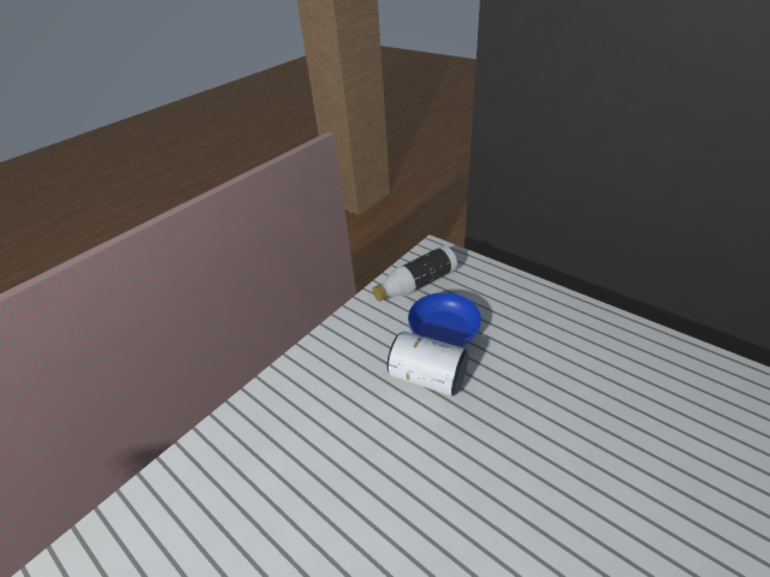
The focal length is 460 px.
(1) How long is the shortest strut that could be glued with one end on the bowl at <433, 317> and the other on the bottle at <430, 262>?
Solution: 0.04 metres.
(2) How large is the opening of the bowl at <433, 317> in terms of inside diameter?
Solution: 0.12 metres.
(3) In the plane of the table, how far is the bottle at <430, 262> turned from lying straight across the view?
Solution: 35 degrees.
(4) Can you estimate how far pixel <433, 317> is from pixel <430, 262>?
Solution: 0.11 metres.
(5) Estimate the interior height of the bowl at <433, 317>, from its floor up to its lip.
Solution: 0.03 metres.
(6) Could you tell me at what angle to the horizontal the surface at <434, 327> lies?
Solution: 0 degrees.
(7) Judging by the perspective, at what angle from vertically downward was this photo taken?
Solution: 49 degrees.
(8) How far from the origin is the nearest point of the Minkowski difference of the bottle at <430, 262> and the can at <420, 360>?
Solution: 0.12 metres.
